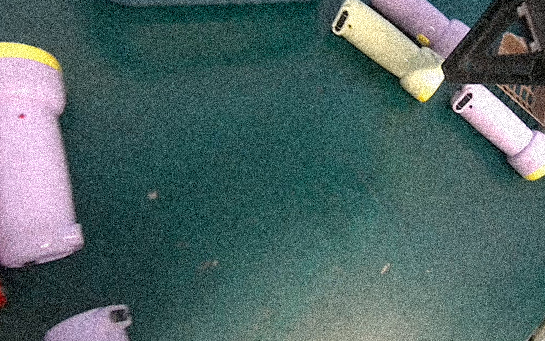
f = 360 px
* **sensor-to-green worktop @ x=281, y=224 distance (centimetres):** 28.5
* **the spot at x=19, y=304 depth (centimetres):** 24.3
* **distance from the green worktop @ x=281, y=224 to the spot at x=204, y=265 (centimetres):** 5.9
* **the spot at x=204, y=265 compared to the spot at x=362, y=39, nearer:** spot at x=204, y=265
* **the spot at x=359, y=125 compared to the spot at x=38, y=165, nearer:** spot at x=38, y=165
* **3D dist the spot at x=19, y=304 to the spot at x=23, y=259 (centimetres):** 3.6
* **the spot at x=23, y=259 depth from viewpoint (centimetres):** 22.3
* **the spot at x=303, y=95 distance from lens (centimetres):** 31.9
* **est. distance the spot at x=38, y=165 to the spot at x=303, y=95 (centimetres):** 18.7
